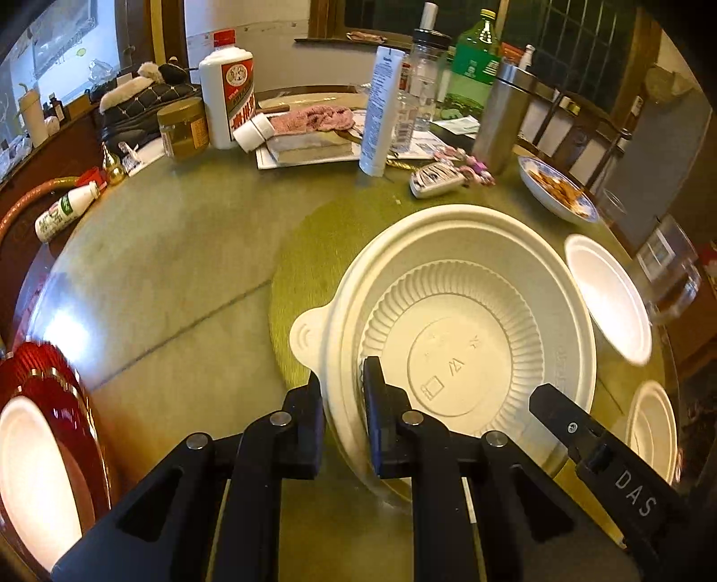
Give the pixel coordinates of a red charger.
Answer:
[73,430]

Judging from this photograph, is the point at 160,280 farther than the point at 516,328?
Yes

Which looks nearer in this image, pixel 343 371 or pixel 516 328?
pixel 343 371

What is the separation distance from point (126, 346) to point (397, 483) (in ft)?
0.804

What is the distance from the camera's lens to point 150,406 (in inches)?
6.61

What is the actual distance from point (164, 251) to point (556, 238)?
20.27 inches

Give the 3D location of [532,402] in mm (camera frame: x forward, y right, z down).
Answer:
(114, 99, 58)

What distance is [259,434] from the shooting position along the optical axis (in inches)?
2.68

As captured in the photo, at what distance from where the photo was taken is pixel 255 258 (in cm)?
25.6

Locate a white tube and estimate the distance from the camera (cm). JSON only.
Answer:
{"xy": [381, 112], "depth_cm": 24.6}

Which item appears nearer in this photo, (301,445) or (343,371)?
(301,445)

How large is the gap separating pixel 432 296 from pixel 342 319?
0.067 metres

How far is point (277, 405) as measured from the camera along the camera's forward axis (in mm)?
185

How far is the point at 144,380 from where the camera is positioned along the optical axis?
0.585 feet

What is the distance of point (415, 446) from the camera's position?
67mm

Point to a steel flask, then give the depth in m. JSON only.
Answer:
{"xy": [502, 117], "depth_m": 0.297}

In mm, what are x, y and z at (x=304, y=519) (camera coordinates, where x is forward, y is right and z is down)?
(140, -27, 153)

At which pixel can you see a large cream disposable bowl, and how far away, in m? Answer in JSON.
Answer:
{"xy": [457, 323], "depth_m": 0.144}

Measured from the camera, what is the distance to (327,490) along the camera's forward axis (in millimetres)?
153

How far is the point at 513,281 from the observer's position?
0.141 meters

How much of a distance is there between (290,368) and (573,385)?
17.9 cm
